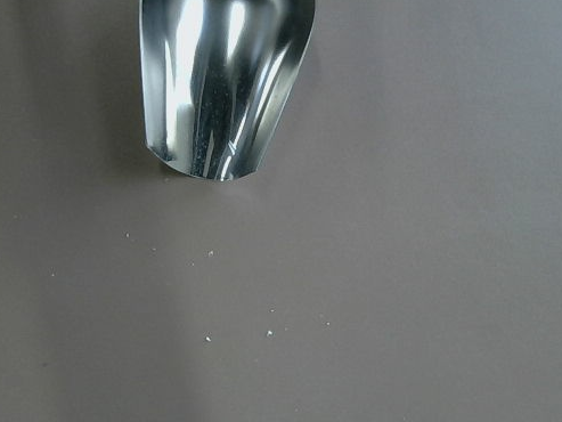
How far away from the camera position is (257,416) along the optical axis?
336mm

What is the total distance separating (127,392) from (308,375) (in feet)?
0.38

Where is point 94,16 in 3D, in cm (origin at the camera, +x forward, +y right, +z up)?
(31.9, -11.5, 11.9)

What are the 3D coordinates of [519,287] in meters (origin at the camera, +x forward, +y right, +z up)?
(0.337, 0.149, -0.048)

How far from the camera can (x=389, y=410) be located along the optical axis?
0.34m

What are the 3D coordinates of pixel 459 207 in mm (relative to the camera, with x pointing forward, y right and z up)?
(333, 111, 2)

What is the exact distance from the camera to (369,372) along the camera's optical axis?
0.34m

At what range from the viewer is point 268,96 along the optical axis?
30.3 cm

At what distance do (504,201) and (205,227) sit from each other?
7.35 inches

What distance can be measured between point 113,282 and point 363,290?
0.516 feet

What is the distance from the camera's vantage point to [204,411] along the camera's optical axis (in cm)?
33.4

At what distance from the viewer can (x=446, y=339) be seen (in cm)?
33.7

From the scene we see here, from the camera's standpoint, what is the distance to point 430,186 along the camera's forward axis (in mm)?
332

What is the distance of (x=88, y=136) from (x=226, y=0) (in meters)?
0.12

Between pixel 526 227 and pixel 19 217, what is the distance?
316 millimetres

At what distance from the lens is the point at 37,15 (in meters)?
0.32

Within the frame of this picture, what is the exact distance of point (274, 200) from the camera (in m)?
0.33

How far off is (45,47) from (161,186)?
111 millimetres
